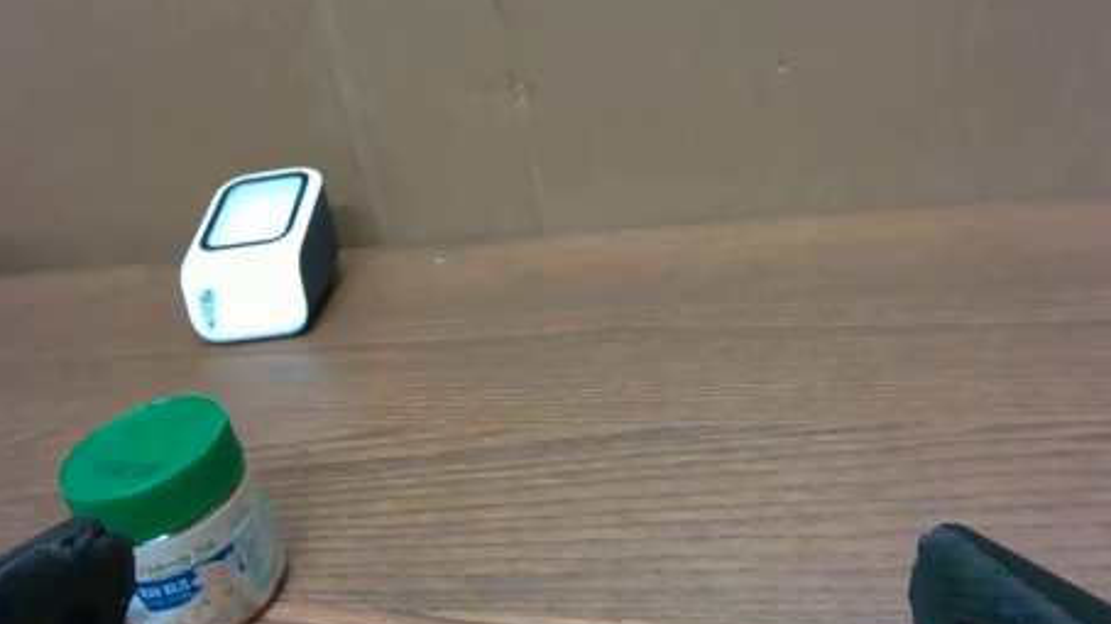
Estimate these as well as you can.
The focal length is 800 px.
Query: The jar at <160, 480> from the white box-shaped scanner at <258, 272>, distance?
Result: 27.2 cm.
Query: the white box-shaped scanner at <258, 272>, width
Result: 11.2 cm.
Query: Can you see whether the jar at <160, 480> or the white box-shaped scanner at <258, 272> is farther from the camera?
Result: The white box-shaped scanner.
